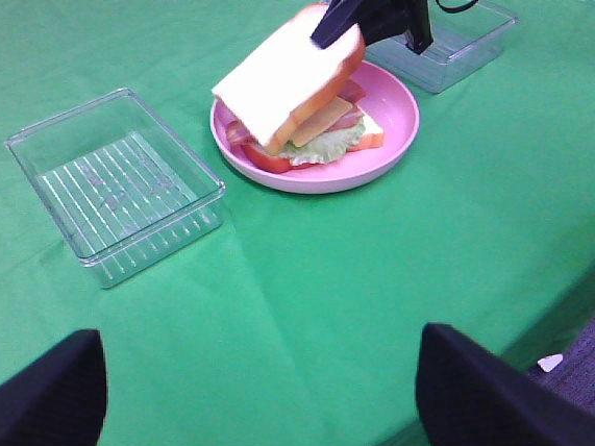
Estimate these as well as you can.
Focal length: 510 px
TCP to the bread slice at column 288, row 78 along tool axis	14.7 inches
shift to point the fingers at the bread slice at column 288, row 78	1.2 inches right; 1.3 inches up
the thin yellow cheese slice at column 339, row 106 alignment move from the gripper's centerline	3.3 inches right; 0.1 inches up
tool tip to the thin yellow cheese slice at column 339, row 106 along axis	16.4 inches
